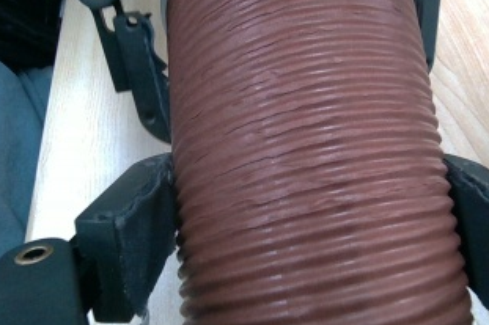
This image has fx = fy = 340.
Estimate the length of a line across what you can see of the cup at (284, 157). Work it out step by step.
Real size ≈ 6.1 cm
Edges: (175, 163), (440, 149)
Size in the image = √((440 - 175)² + (163 - 149)²) = 265 px
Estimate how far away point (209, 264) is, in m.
0.068
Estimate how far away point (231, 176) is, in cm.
6.8
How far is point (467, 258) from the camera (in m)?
0.078
